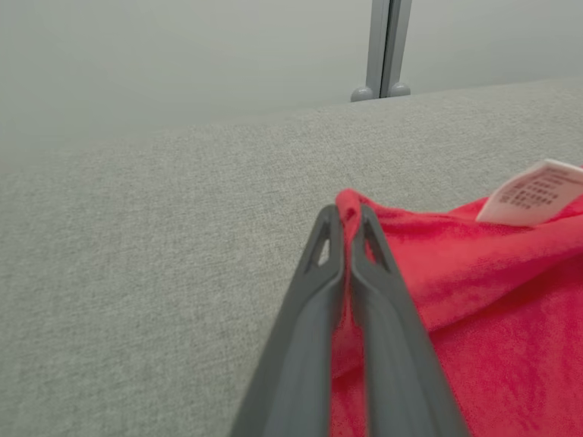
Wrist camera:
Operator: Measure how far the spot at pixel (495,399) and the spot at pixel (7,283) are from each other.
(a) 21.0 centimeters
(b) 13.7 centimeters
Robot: (a) 21.0 centimeters
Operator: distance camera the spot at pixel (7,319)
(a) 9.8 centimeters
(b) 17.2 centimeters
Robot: (b) 17.2 centimeters
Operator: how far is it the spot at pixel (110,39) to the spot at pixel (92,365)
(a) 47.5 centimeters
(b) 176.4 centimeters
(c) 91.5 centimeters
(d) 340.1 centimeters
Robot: (a) 47.5 centimeters
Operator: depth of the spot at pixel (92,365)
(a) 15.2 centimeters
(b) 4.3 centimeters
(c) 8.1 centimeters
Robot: (a) 15.2 centimeters
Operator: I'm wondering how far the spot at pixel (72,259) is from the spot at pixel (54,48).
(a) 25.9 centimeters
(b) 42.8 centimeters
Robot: (b) 42.8 centimeters
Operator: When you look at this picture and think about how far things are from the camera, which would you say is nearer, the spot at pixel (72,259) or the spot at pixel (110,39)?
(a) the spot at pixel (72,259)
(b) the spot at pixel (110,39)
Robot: (a) the spot at pixel (72,259)
